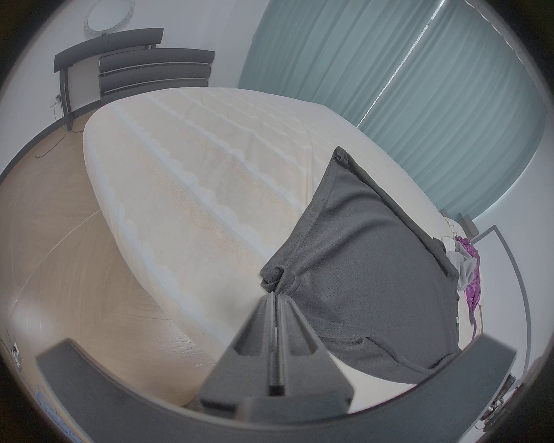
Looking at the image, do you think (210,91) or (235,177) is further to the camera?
(210,91)

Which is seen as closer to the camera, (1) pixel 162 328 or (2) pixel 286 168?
(2) pixel 286 168

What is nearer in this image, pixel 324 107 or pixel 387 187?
pixel 387 187

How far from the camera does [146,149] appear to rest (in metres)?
0.136

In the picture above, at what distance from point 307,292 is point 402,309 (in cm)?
14.4

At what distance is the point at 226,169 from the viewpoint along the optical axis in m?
0.167

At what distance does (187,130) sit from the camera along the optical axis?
7.14 inches

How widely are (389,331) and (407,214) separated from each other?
38.3 cm

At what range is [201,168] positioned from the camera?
15.4 centimetres

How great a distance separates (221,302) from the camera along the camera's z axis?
99 millimetres

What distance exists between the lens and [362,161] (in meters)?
0.425

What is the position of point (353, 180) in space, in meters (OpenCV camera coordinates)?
(0.148, -0.081, 0.265)

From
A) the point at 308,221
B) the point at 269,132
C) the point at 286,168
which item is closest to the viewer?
the point at 308,221

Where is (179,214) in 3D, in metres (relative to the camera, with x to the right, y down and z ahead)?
(-0.086, -0.006, 0.119)

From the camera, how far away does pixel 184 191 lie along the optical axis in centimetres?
13.1

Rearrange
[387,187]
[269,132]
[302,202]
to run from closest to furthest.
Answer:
[302,202] < [269,132] < [387,187]

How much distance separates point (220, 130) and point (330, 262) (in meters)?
0.249

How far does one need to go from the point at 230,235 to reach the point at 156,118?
0.802 ft

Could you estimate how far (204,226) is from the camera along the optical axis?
0.123 meters

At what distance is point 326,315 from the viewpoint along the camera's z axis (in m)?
0.110

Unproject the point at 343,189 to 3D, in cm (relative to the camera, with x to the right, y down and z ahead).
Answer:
(10.8, -5.3, 22.7)

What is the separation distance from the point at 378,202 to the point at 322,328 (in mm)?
259

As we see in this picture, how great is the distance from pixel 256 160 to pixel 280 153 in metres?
0.058
